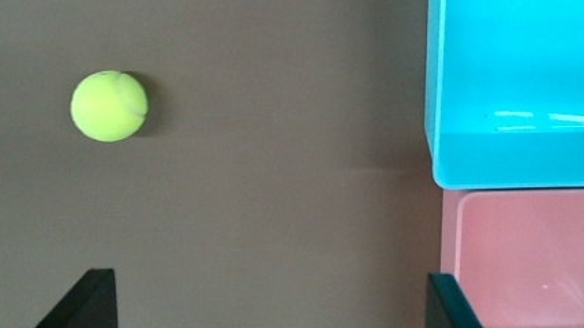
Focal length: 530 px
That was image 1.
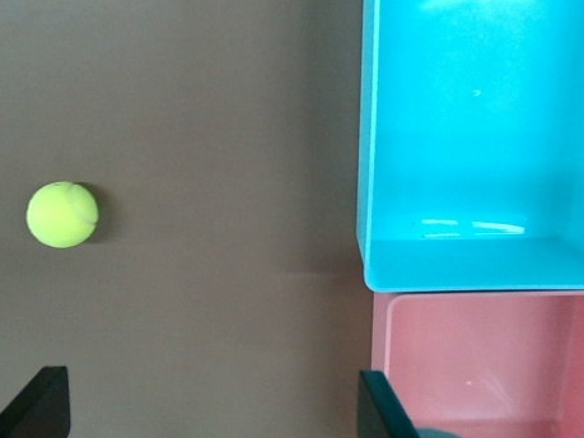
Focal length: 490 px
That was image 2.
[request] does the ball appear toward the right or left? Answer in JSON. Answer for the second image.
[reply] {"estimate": "left"}
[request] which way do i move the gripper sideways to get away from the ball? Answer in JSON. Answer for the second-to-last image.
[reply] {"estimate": "right"}
